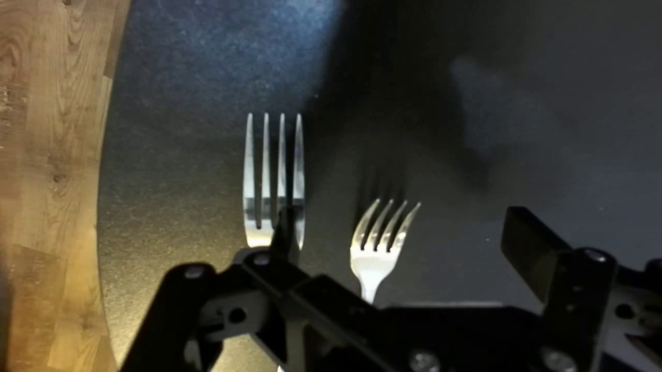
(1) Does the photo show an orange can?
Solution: No
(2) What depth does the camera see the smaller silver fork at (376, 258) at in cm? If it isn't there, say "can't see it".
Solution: Around 19.1 centimetres
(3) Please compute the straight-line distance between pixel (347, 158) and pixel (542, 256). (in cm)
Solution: Around 8.2 centimetres
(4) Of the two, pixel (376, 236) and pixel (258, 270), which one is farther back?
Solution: Pixel (376, 236)
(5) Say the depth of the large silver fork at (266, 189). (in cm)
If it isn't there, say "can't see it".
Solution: Around 17.0 centimetres
